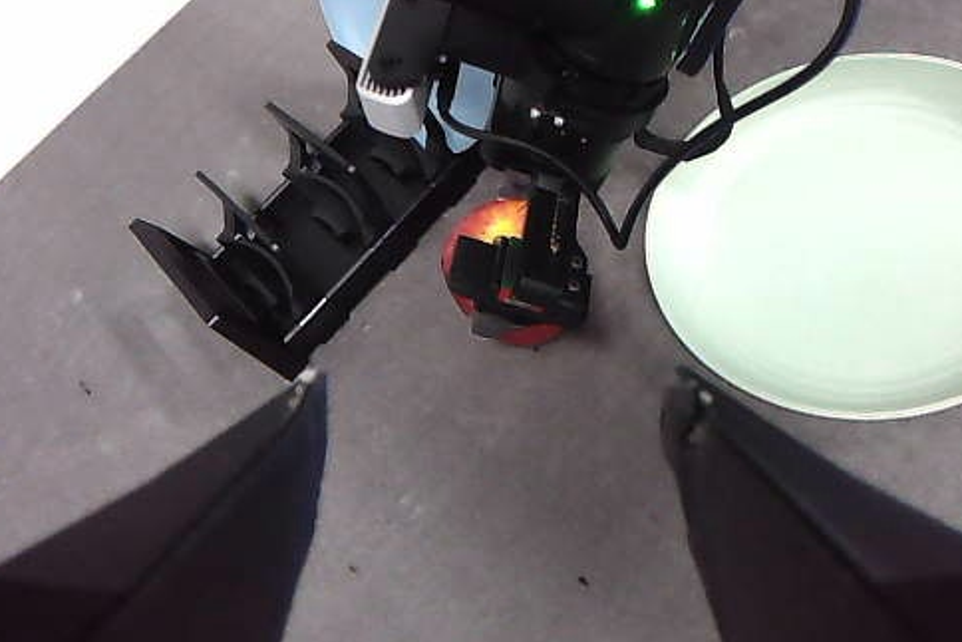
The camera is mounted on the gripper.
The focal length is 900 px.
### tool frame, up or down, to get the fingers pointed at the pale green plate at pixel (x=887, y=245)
Go down.

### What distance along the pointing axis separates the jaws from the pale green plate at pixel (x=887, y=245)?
Approx. 0.293 meters.

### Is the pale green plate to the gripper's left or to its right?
The pale green plate? right.

